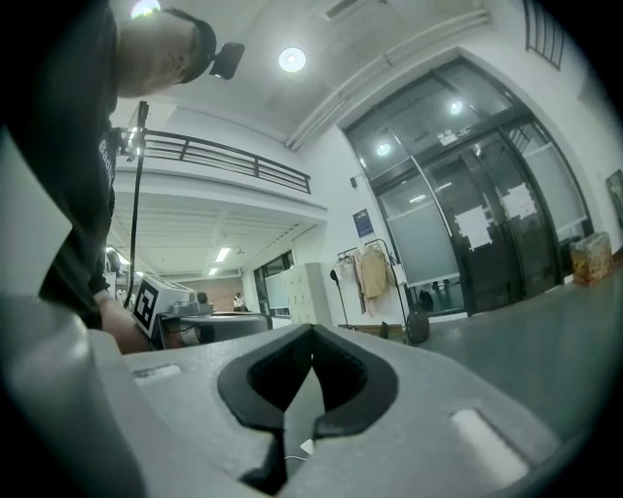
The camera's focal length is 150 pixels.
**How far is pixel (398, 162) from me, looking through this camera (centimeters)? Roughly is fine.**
215

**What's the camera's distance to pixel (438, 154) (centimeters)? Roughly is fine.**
162

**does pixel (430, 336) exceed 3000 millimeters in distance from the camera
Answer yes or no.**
No

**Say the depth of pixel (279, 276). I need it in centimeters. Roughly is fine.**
487

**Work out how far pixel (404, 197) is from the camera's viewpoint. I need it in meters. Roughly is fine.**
2.18

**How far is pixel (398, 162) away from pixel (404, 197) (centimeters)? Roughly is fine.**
65

